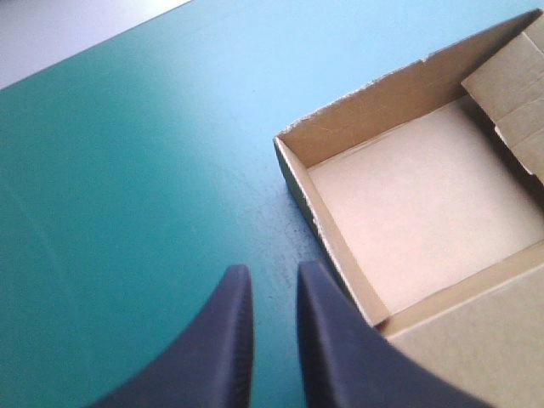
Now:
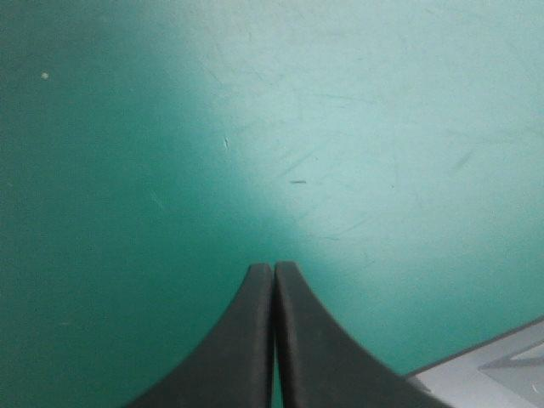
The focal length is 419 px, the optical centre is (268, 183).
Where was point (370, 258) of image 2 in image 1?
out of view
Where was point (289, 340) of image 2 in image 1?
on the gripper
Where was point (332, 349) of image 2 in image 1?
on the gripper
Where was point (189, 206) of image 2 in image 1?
out of view
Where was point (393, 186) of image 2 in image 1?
out of view
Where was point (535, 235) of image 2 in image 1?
out of view
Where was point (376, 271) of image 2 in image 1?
out of view
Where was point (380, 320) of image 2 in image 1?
out of view
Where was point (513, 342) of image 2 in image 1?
out of view
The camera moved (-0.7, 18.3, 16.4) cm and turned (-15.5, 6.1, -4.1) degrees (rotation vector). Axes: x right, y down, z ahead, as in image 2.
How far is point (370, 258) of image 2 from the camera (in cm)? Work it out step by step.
Match in image 1: out of view, so can't triangulate
Depth by eye ≈ 24.8 cm
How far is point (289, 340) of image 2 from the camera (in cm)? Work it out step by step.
Match in image 1: it moves with the camera, so can't triangulate
Depth by eye ≈ 7.9 cm
